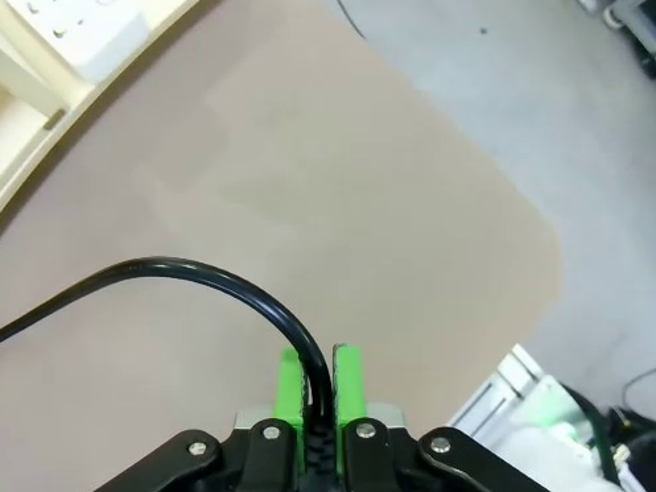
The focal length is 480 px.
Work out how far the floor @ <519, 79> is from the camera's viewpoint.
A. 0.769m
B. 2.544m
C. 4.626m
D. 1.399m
D.
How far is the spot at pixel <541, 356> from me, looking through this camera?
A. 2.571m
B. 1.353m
B.
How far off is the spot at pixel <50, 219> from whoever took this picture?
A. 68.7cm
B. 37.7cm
B.
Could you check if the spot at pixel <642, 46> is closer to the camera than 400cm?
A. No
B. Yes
B.
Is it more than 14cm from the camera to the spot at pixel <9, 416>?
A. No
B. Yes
B.
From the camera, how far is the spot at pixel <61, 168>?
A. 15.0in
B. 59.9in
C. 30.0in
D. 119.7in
A.
